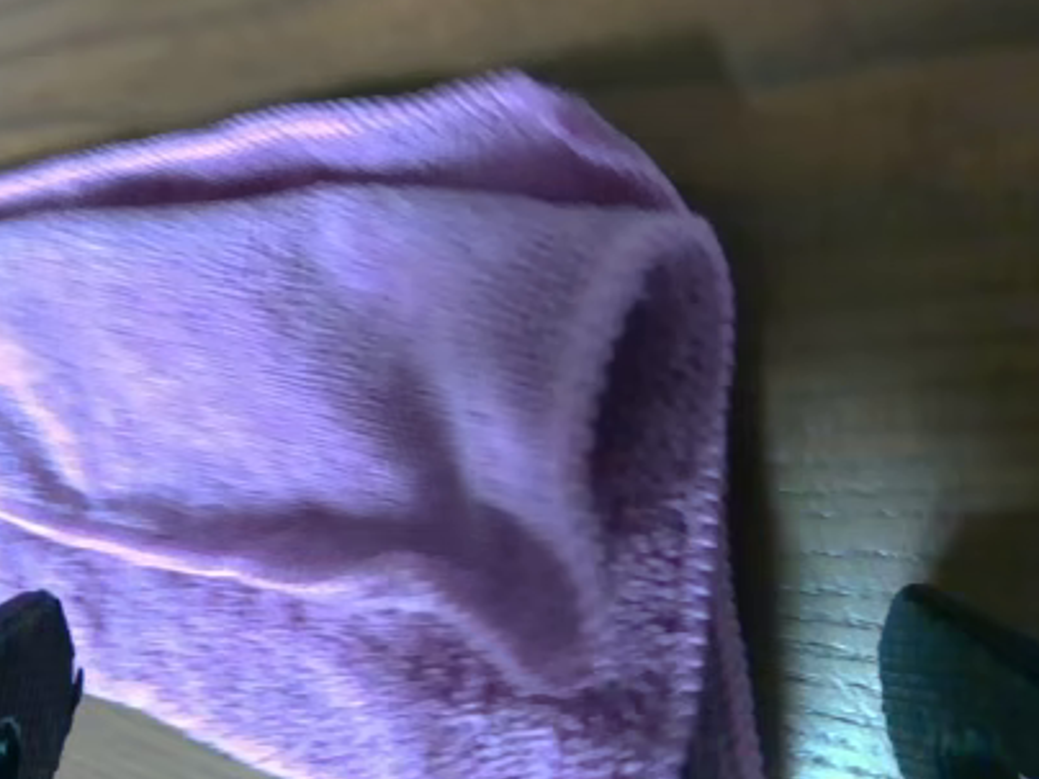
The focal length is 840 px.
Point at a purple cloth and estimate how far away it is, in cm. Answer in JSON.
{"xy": [284, 366], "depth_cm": 14.4}
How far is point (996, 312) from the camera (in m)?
0.095
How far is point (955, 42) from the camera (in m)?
0.096
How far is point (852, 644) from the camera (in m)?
0.105
